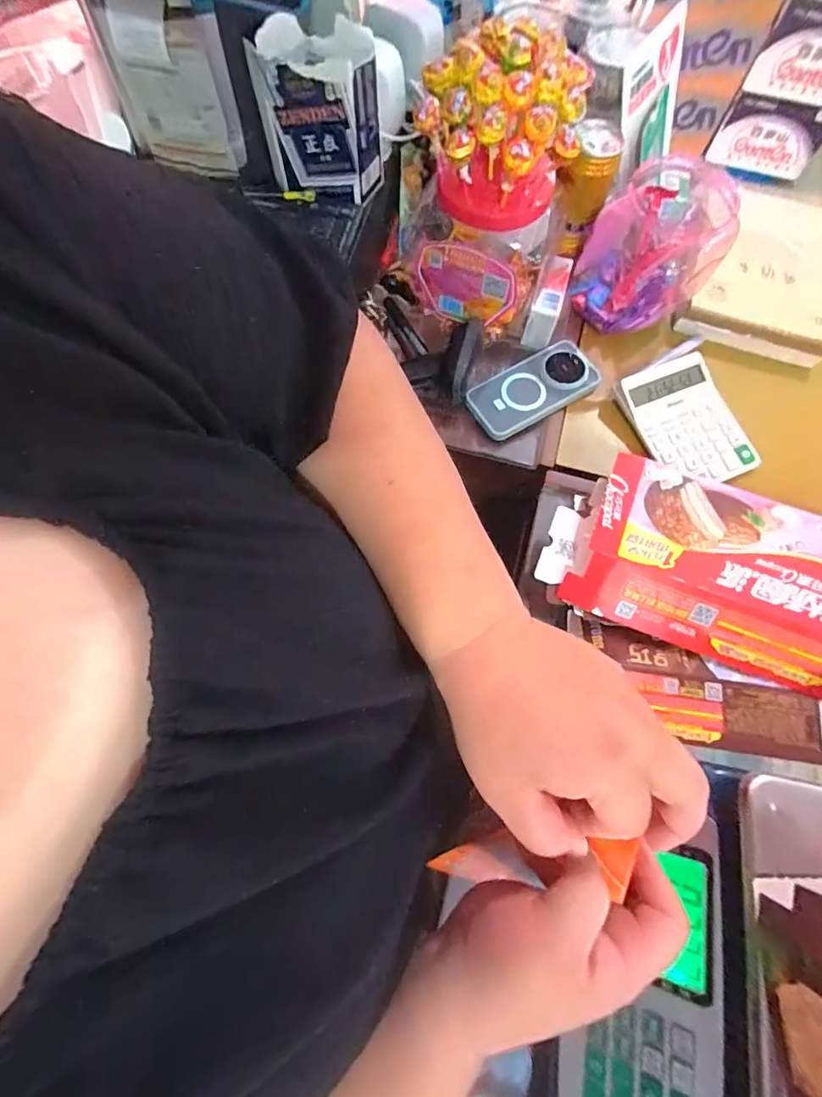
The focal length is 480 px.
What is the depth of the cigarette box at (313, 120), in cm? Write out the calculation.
Endpoints: (341, 15), (355, 205)
True size: about 20.1 cm
Apparent size = sqrt((355 - 341)^2 + (205 - 15)^2) = 191 px
Depth = focal length * true size / apparent size = 480 * 20.1 / 191 = 50.5 cm
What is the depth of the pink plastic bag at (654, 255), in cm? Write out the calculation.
Endpoints: (715, 166), (595, 330)
True size: about 24.9 cm
Apparent size = sqrt((715 - 595)^2 + (330 - 166)^2) = 203 px
Depth = focal length * true size / apparent size = 480 * 24.9 / 203 = 58.9 cm
